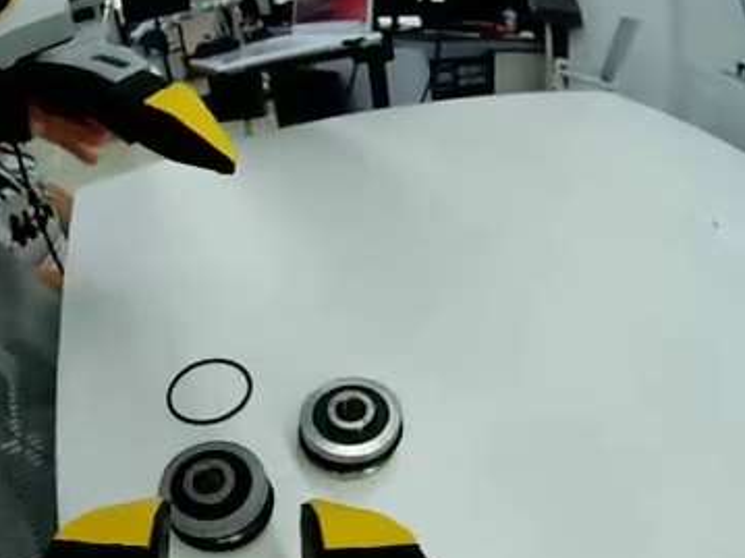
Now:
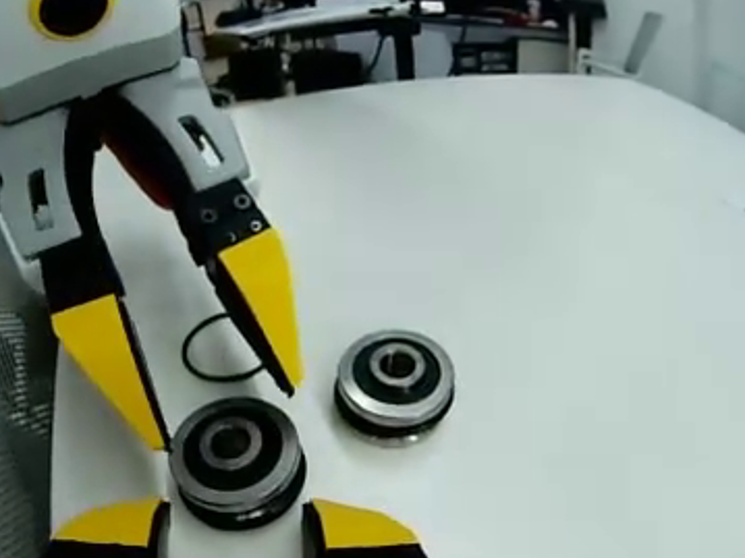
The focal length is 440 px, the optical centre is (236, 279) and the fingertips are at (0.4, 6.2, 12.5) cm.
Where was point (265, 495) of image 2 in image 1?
[240, 523]
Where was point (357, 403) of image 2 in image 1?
[318, 445]
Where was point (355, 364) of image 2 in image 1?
[315, 410]
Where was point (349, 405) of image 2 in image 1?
[311, 447]
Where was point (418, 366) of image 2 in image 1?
[369, 409]
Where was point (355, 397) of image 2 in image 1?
[316, 440]
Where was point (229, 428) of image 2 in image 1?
[207, 468]
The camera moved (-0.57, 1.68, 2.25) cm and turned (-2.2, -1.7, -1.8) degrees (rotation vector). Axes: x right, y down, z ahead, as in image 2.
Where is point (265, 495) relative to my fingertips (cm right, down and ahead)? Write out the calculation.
In image 1: (240, 523)
Lens distortion: too large to triangulate
Depth: about 11.6 cm
Right of the camera: about 0.8 cm
Down from the camera: about 6.2 cm
Offset = (right, down, depth) - fingertips = (0.8, 6.2, 11.6) - (0.4, 6.2, 12.5) = (0.4, 0.0, -0.9) cm
Would closing now pinch that exact spot? yes
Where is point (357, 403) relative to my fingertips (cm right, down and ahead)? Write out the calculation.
In image 1: (318, 445)
Lens distortion: small
Corrected for the turn = (318, 445) rotated by (2.2, 1.7, 1.8) degrees = (325, 430)
Disparity in x = 325 - 357 = -32 px
Pixels from centre = 325 - 236 = 89 px
Depth = (focal length * move right - pixels from centre * move ahead) / disparity = (440 * (-0.57) - 89 * 2.25) / (-32) = (-250.8 - 200.25) / (-32) = -451.05 / (-32) = 14.1 cm
Right of the camera: about 4.1 cm
Down from the camera: about 4.2 cm
Offset = (right, down, depth) - fingertips = (4.1, 4.2, 14.1) - (0.4, 6.2, 12.5) = (3.7, -2.0, 1.6) cm
Would closing now pinch that exact spot? no
